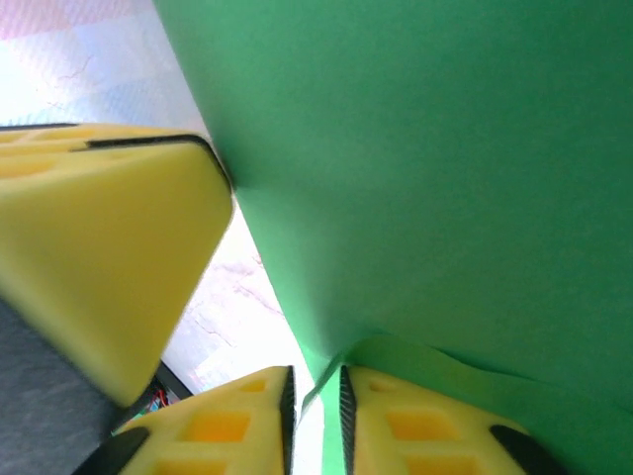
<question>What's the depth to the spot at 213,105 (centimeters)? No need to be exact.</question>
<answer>The camera is 8 cm from the spot at 213,105.</answer>
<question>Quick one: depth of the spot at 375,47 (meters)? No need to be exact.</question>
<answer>Close to 0.05 m.</answer>
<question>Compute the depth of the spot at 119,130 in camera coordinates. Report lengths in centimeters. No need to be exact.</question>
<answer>Maybe 8 cm.</answer>
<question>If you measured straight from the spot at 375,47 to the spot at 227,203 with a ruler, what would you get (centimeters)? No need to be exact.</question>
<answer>roughly 4 cm</answer>
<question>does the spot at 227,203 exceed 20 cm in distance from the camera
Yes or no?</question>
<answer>no</answer>
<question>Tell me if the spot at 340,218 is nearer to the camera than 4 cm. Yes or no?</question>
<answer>no</answer>
